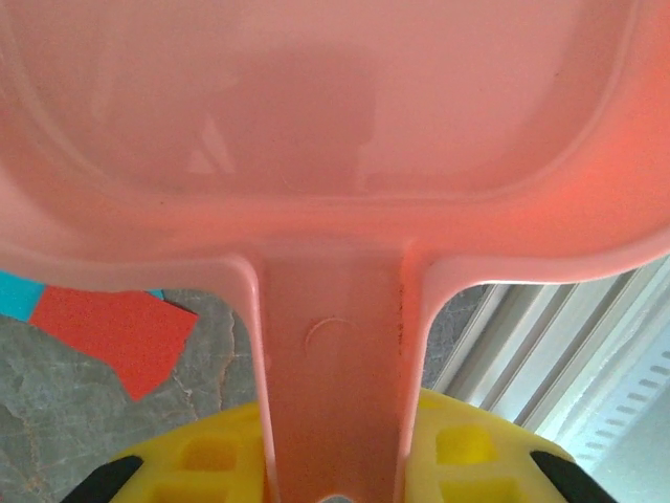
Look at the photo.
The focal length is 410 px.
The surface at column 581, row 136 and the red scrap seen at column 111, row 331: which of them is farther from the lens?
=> The red scrap seen at column 111, row 331
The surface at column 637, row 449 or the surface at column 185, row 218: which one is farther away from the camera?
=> The surface at column 637, row 449
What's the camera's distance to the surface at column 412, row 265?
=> 61 millimetres
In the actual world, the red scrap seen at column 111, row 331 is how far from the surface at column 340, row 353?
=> 151 millimetres
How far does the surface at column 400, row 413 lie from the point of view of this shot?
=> 66 millimetres
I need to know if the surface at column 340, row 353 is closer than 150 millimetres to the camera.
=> Yes
